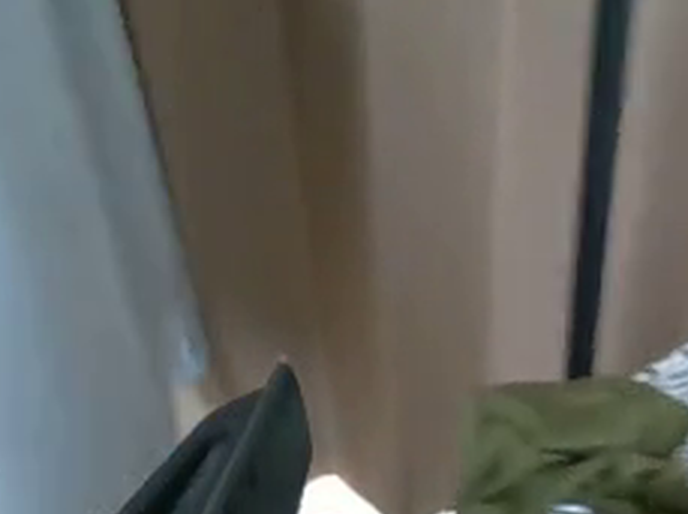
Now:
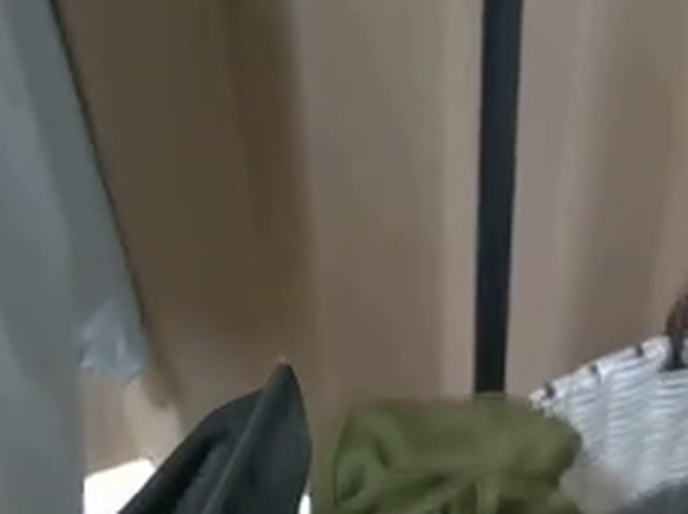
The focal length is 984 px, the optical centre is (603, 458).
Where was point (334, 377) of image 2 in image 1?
[387, 371]
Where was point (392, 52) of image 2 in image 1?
[456, 52]
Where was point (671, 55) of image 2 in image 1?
out of view
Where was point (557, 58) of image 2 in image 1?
hidden
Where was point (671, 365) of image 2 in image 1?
out of view
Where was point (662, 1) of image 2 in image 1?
out of view
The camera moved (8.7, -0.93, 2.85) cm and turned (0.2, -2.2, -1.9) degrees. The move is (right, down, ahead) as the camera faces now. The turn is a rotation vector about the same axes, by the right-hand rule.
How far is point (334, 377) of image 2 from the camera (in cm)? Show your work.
In image 1: (387, 371)
Lens distortion: small
Corrected for the turn = (387, 371) rotated by (-0.2, 2.2, 1.9) degrees = (429, 369)
Shift in x = 429 − 334 = 95 px
Pixels from centre = 429 − 603 = -174 px
Depth = (focal length × move right − pixels from centre × move ahead) / shift = (984 × 8.7 − (-174) × 2.85) / 95 = (8560.8 − (-495.9)) / 95 = 9056.7 / 95 = 95.3 cm
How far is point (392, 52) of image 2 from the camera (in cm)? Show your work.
In image 1: (456, 52)
Lens distortion: small
Corrected for the turn = (456, 52) rotated by (-0.2, 2.2, 1.9) degrees = (508, 54)
Shift in x = 508 − 392 = 116 px
Pixels from centre = 508 − 603 = -95 px
Depth = (focal length × move right − pixels from centre × move ahead) / shift = (984 × 8.7 − (-95) × 2.85) / 116 = (8560.8 − (-270.75)) / 116 = 8831.55 / 116 = 76.1 cm
